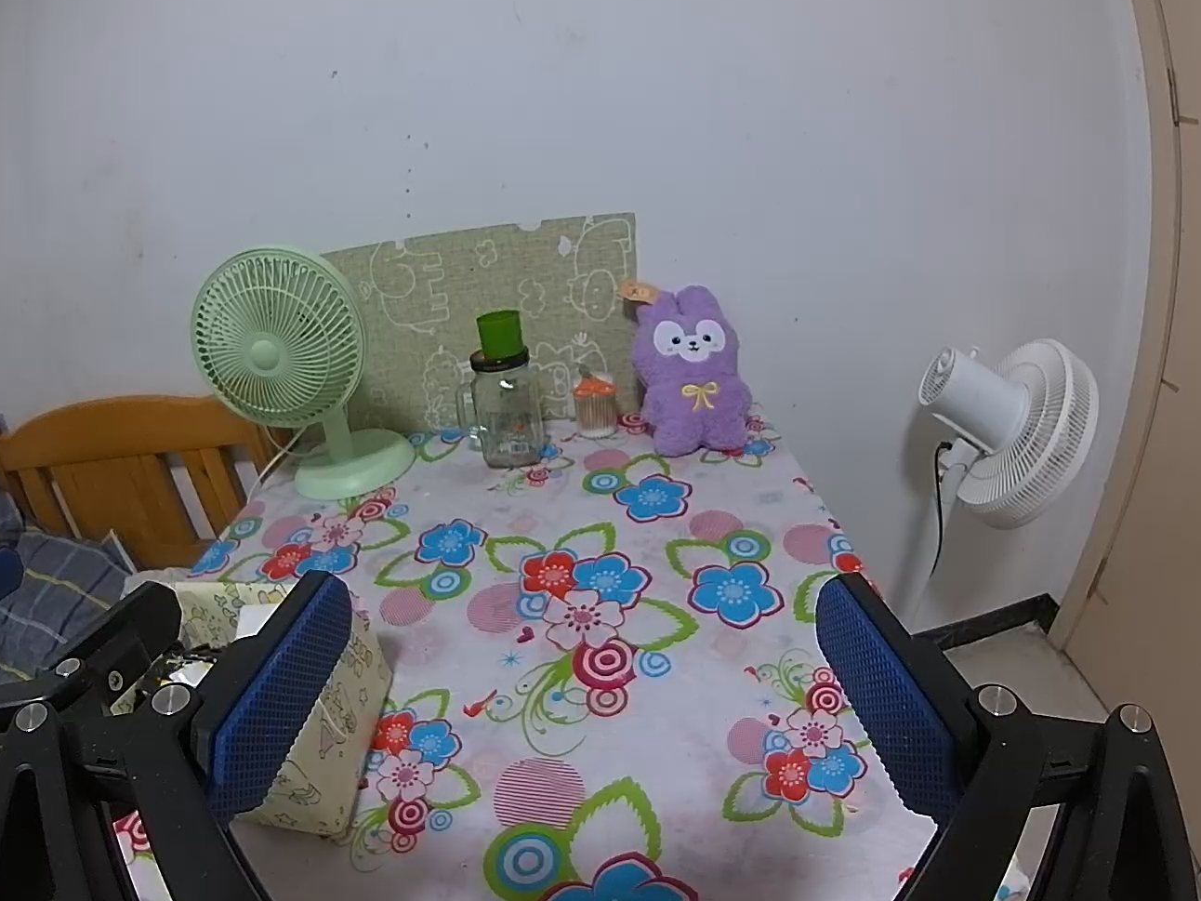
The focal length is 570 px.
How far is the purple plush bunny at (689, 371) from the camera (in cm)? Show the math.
True size ≈ 12.0 cm
Opposite edges: (643, 381), (736, 363)
Apparent size = √((736 - 643)² + (381 - 363)²) = 95 px
Depth = focal length × true size / apparent size = 570 × 12.0 / 95 = 72.0 cm
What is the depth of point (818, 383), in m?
0.822
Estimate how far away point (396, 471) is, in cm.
72.1
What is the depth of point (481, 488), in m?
0.670
